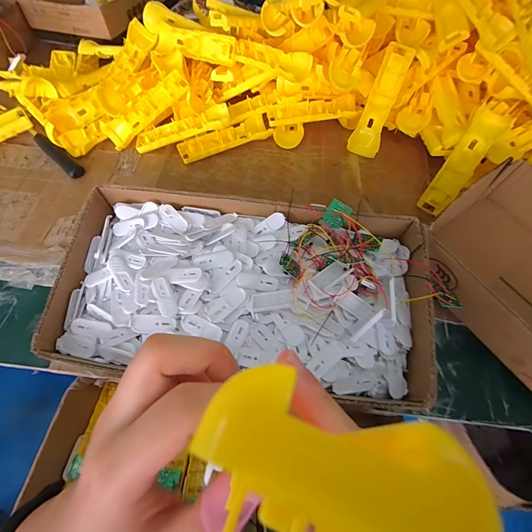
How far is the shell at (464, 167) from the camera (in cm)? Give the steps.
Opposite edges: (498, 113), (431, 213)
Actual size ≈ 17.9 cm
Size in pixels = √((498 − 431)² + (213 − 113)²) = 120 px
Focal length ≈ 310 px
Distance = focal length × actual size ÷ size in pixels = 310 × 17.9 ÷ 120 = 46.2 cm
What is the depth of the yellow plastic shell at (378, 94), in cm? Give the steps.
Opposite edges: (401, 46), (359, 155)
Actual size ≈ 19.1 cm
Size in pixels = √((401 − 359)² + (155 − 46)²) = 117 px
Distance = focal length × actual size ÷ size in pixels = 310 × 19.1 ÷ 117 = 50.6 cm
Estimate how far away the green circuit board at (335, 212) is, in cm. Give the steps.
Opposite edges: (338, 200), (322, 225)
Actual size ≈ 3.6 cm
Size in pixels = √((338 − 322)² + (225 − 200)²) = 30 px
Distance = focal length × actual size ÷ size in pixels = 310 × 3.6 ÷ 30 = 37.2 cm
